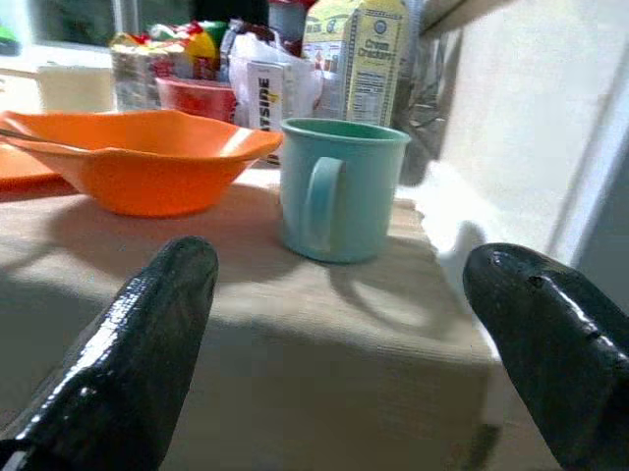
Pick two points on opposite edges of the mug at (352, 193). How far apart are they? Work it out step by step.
Real size ≈ 7.0 cm
Edges: (280, 186), (393, 197)
Size in pixels = √((393 − 280)² + (197 − 186)²) = 114 px
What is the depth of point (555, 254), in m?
0.16
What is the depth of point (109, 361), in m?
0.06
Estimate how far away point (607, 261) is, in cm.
14.2
